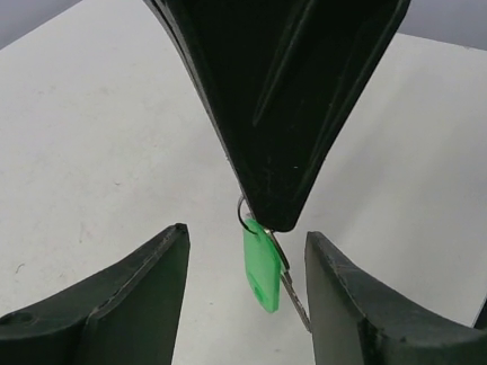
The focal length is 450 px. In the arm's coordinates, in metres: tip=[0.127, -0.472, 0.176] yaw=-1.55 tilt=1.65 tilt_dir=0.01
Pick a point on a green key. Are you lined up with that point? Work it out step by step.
Green key: at (263, 260)
Spot straight below the gripper: (251, 264)
Error right in the image ≈ 0.005 m
Error up in the image ≈ -0.002 m
Image right, in the arm's axes = (cos(yaw), sin(yaw)) = (cos(-1.55), sin(-1.55)) = (0.021, -1.000)
Image up, in the arm's axes = (-sin(yaw), cos(yaw)) = (1.000, 0.021)
Move = error right · image right + error up · image up = 0.005 · (0.021, -1.000) + (-0.002) · (1.000, 0.021) = (-0.002, -0.005) m
New position = tip + move = (0.127, -0.472) + (-0.002, -0.005) = (0.125, -0.477) m
Distance to move = √((-0.002)² + (-0.005)²) = 0.005 m
Lined up (within 0.02 m)? 0.005 < 0.02, so yes
